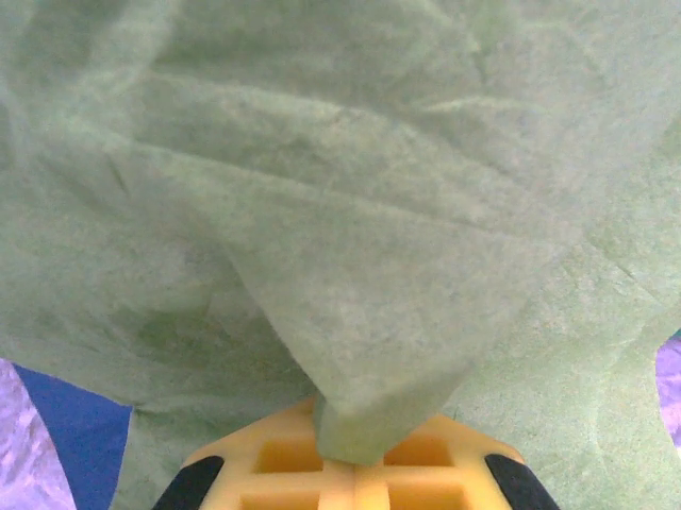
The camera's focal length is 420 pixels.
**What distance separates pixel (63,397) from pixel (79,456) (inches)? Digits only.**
2

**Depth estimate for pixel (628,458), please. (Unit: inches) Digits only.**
4

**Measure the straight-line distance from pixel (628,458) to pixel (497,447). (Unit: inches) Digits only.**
3

